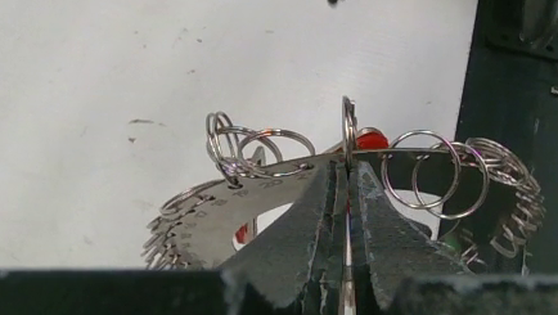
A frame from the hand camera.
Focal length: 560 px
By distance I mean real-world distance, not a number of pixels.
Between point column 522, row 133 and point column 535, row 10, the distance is 12 inches.
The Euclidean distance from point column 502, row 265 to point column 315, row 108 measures 7 inches.
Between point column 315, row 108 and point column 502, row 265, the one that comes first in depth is point column 502, row 265.
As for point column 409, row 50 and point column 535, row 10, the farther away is point column 409, row 50.
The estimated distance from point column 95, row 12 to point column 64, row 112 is 4 inches.
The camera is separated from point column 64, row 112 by 17 inches.
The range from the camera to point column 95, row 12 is 19 inches.
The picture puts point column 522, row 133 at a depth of 16 inches.
